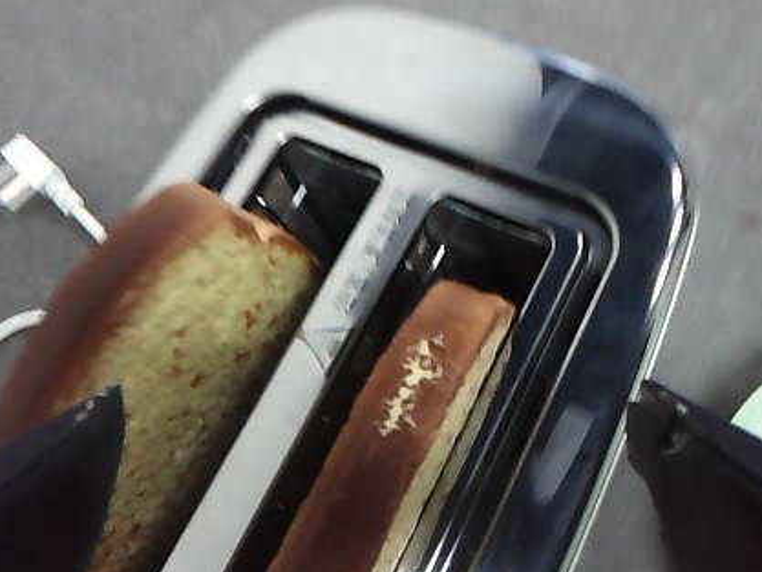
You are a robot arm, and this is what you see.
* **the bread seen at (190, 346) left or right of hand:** Left.
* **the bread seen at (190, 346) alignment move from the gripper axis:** Left by 49mm; down by 30mm.
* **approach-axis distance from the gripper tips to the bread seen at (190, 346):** 79mm.
